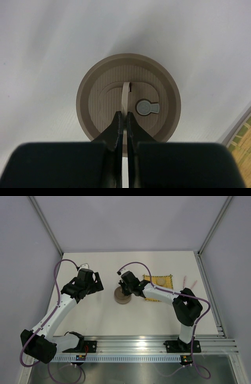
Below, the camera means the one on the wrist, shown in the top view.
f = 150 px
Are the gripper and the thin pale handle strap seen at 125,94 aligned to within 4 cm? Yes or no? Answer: Yes.
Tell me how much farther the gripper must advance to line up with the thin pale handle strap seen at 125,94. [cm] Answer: Approximately 1.3 cm.
